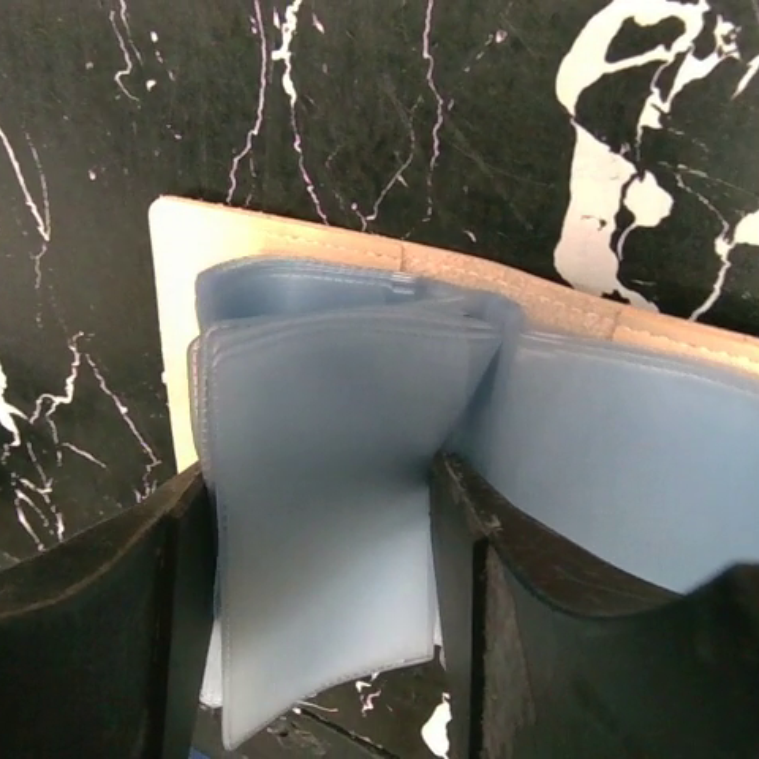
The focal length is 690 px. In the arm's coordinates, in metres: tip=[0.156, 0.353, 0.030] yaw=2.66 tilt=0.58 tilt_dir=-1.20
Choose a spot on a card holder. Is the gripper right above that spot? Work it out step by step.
Card holder: pixel (364, 367)
Spot straight below the gripper: (327, 467)
Gap right in the picture ≈ 0.009 m
Gap up in the picture ≈ 0.027 m
Picture right, in the arm's axes = (cos(yaw), sin(yaw)) = (cos(2.66), sin(2.66)) = (-0.886, 0.463)
Picture up, in the arm's axes = (-sin(yaw), cos(yaw)) = (-0.463, -0.886)
Move = gap right · picture right + gap up · picture up = 0.009 · (-0.886, 0.463) + 0.027 · (-0.463, -0.886) = (-0.020, -0.020) m
New position = tip + move = (0.156, 0.353) + (-0.020, -0.020) = (0.136, 0.333) m
Distance to move = √((-0.020)² + (-0.020)²) = 0.028 m
Lined up (within 0.02 m)? 0.028 ≥ 0.02, so no
